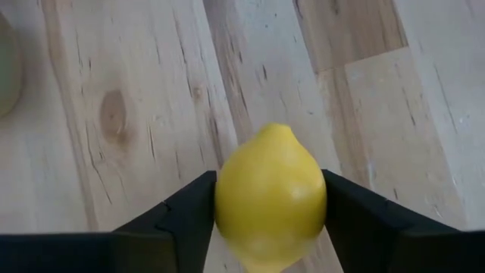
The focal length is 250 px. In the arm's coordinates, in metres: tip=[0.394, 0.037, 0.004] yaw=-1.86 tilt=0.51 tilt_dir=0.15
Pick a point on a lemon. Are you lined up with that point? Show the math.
Lemon: at (270, 185)
Spot straight below the gripper: (271, 178)
Error right in the image ≈ 0.003 m
Error up in the image ≈ 0.000 m
Image right, in the arm's axes = (cos(yaw), sin(yaw)) = (cos(-1.86), sin(-1.86)) = (-0.285, -0.958)
Image up, in the arm's axes = (-sin(yaw), cos(yaw)) = (0.958, -0.285)
Move = error right × image right + error up × image up = 0.003 × (-0.285, -0.958) + 0.000 × (0.958, -0.285) = (-0.001, -0.003) m
Target = tip + move = (0.394, 0.037) + (-0.001, -0.003) = (0.393, 0.034) m
Distance to move = √((-0.001)² + (-0.003)²) = 0.003 m
Lined up (within 0.02 m)? 0.003 < 0.02, so yes
